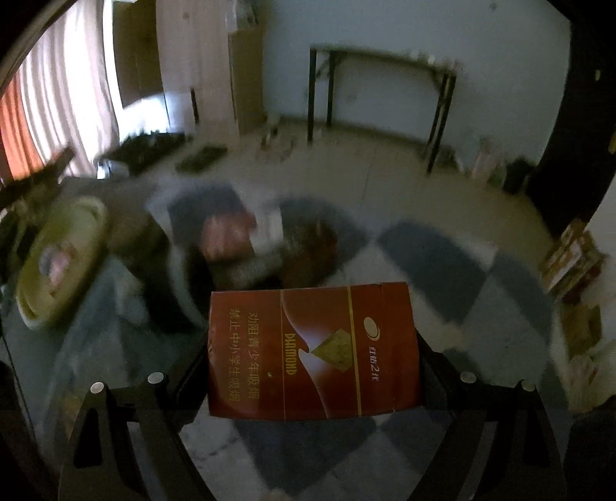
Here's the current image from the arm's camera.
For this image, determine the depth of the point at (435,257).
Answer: About 0.267 m
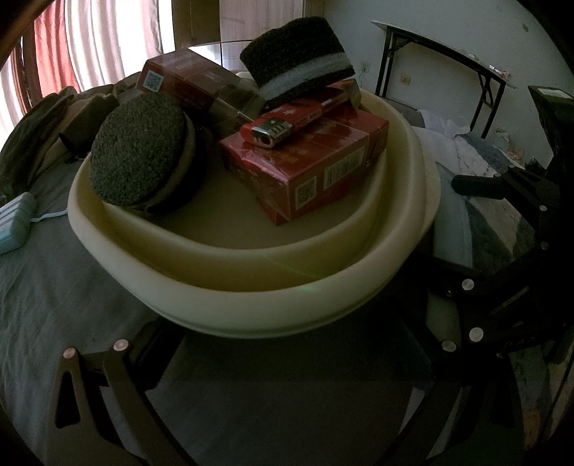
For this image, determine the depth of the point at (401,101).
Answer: About 1.441 m
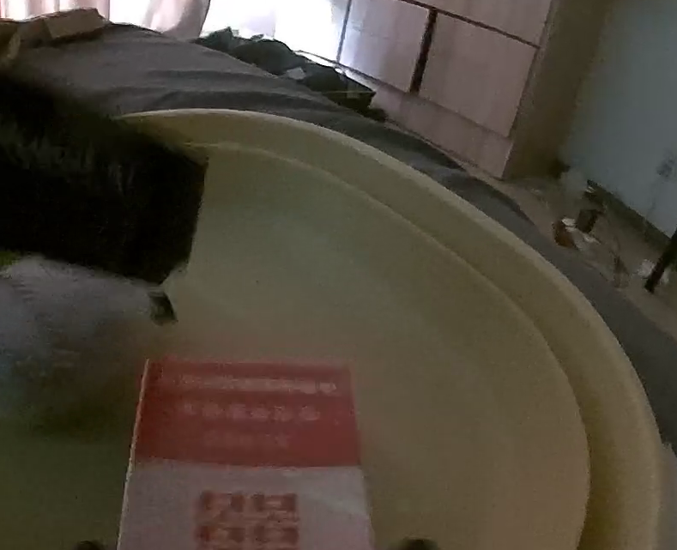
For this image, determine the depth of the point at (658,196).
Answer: About 1.818 m
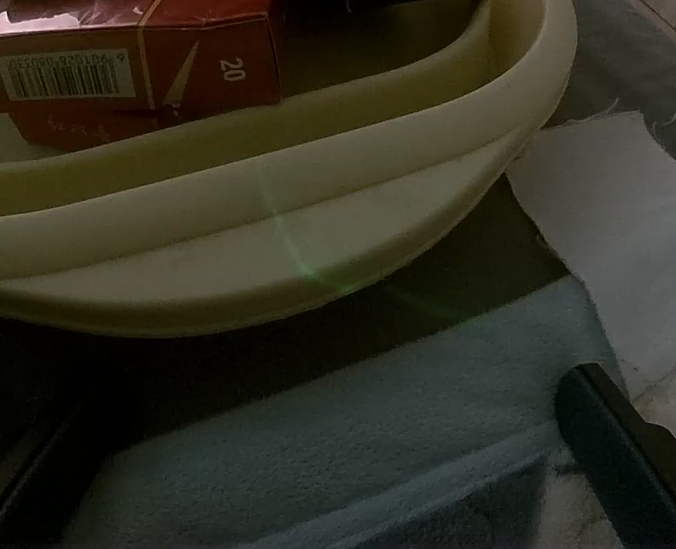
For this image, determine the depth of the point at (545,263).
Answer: About 0.125 m
